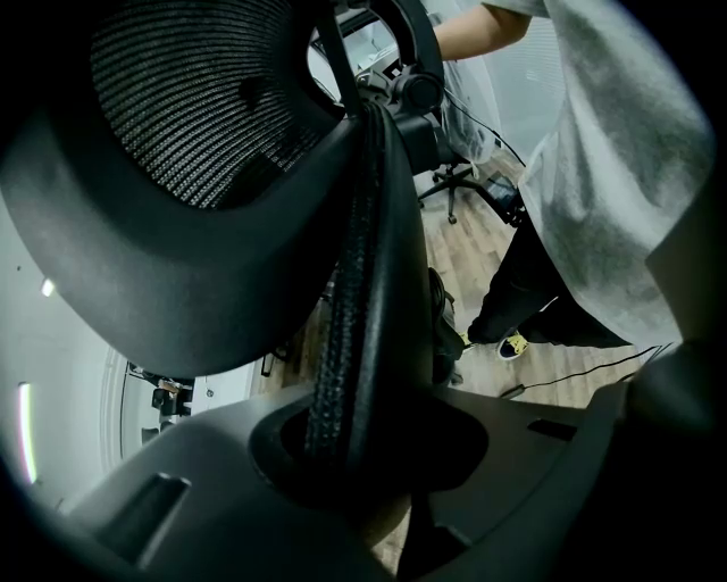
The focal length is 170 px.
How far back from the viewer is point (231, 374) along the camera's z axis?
2.084 feet

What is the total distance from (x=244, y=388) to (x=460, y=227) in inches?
61.36

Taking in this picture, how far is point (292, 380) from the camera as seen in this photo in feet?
4.845

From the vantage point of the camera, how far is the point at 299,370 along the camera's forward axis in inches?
58.67

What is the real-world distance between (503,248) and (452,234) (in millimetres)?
376

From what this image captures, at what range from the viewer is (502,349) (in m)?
0.694

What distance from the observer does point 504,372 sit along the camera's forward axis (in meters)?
0.674

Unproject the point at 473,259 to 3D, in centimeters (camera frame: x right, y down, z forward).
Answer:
(71.4, -21.3, 99.6)

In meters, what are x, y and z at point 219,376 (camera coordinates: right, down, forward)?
(-0.767, 0.452, 0.706)

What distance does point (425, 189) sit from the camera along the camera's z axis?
1507mm

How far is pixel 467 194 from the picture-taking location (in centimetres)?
120.2

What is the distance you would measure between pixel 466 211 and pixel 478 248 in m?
0.369

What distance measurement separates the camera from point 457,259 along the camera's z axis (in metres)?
1.062

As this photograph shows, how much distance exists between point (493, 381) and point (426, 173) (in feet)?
6.537

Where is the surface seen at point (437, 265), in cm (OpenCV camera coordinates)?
(52.0, -18.9, 113.2)

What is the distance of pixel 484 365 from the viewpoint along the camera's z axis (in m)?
0.747
